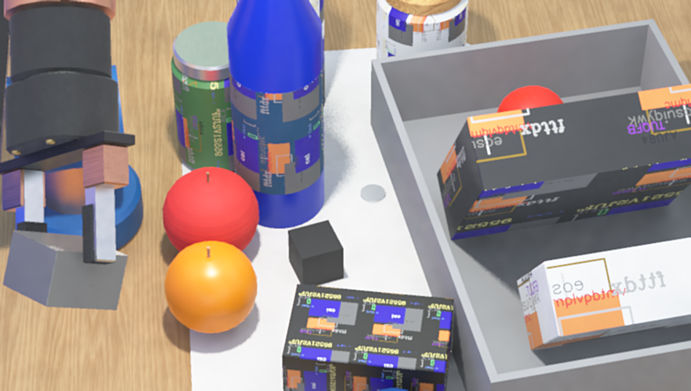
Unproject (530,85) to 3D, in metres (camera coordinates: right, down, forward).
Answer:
(0.167, -0.100, 1.639)

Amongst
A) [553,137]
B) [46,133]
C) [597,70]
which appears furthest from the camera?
[597,70]

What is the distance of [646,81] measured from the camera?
1.650m

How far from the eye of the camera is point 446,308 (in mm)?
1388

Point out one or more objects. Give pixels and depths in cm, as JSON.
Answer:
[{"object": "coin", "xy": [372, 193], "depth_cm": 156.8}]

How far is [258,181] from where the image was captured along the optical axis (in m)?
1.506

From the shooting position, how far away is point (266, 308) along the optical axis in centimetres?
147.3

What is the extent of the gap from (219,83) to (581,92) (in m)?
0.351

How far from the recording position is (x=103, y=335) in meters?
1.455

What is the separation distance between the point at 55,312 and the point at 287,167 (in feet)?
0.731

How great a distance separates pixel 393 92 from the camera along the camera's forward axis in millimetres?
1608

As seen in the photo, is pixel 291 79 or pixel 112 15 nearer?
pixel 112 15

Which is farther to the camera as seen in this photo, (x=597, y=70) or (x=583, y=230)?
(x=597, y=70)

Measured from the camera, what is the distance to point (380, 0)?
1618 mm

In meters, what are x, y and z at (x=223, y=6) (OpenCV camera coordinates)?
(-0.119, -0.185, 1.768)

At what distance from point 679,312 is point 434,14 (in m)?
0.382

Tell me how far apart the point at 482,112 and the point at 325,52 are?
0.170m

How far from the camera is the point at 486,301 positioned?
1473mm
